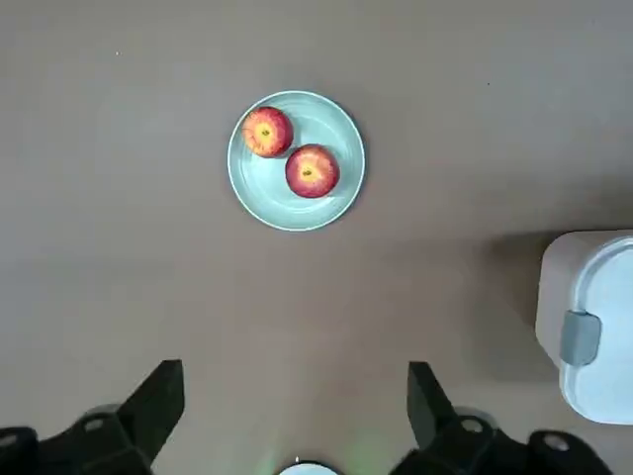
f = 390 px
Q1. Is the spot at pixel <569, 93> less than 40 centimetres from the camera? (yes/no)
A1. No

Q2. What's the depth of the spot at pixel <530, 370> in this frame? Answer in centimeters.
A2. 62.0

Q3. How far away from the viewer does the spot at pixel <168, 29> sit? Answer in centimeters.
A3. 55.1

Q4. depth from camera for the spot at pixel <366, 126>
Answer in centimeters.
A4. 55.7

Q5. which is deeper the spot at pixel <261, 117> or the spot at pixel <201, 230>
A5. spot at pixel <201, 230>

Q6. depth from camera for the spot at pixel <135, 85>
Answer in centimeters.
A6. 57.4

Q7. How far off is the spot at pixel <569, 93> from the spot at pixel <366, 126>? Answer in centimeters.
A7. 27.9

